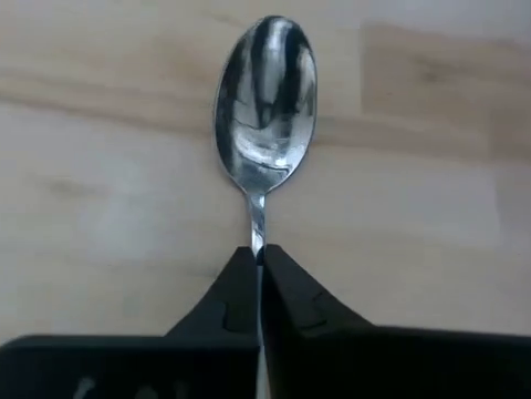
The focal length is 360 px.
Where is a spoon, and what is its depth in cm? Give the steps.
Pixel: (267, 95)
Opposite edges: (214, 131), (307, 147)
Size in pixels = sqrt((307 - 214)^2 + (147 - 131)^2) = 94 px
Real size: about 3.0 cm
Depth = focal length * real size / size in pixels = 360 * 3.0 / 94 = 11.5 cm
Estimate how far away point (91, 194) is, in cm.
10.9
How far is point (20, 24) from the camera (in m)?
0.123
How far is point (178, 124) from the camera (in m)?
0.118
